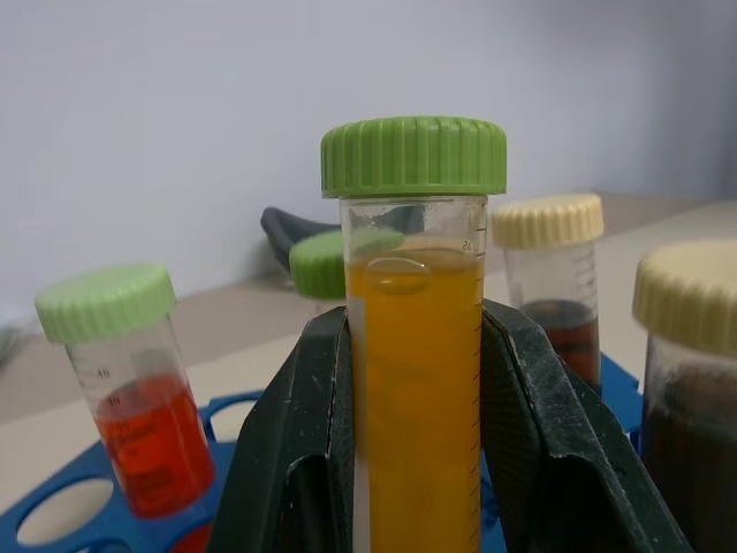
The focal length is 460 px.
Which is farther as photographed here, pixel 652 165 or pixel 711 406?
pixel 652 165

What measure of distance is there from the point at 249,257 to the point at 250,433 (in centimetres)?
47.0

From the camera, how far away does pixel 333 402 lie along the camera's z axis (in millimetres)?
67

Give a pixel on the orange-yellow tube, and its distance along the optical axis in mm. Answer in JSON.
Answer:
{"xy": [415, 381], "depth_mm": 80}

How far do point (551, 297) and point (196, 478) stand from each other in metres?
0.128

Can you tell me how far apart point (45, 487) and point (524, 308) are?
0.178 meters

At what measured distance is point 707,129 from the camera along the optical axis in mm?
852

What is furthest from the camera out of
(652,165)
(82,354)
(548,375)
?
(652,165)

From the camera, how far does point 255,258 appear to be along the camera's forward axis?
520 mm

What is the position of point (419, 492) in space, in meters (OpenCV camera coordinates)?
(0.009, 0.040, 0.084)

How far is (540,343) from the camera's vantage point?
7.8cm

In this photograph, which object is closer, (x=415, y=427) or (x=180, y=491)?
(x=415, y=427)

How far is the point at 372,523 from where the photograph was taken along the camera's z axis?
88 millimetres

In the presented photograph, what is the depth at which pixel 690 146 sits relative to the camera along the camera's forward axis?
33.19 inches

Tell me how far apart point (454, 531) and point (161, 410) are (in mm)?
94

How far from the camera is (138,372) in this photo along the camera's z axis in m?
0.131

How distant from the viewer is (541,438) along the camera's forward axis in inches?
2.39

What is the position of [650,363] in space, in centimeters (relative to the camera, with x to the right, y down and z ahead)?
(5.6, 1.7, 9.0)
